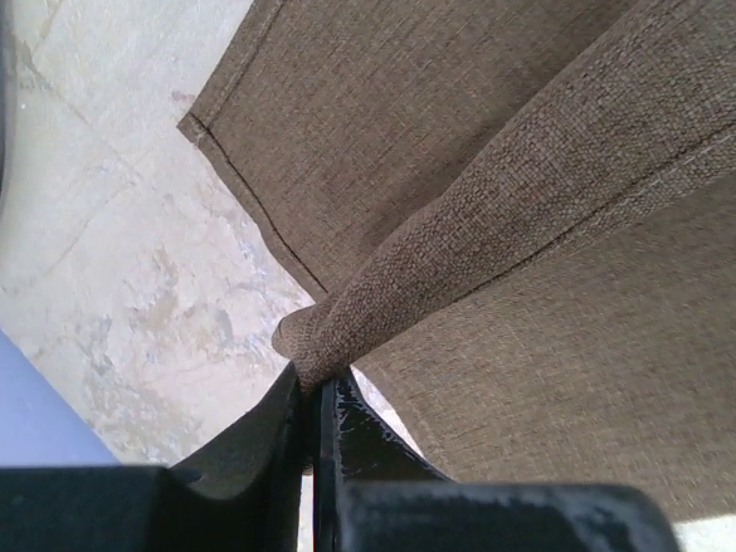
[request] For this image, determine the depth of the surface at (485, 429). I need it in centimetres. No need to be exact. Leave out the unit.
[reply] 23
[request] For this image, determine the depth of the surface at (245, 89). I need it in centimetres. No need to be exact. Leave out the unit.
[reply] 20
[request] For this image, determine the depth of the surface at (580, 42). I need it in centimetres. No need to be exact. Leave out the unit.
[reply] 15
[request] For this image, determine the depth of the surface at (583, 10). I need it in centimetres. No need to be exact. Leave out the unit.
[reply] 15
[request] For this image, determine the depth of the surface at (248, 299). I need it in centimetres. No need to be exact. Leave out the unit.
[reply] 26
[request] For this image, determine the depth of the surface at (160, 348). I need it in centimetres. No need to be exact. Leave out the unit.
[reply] 31
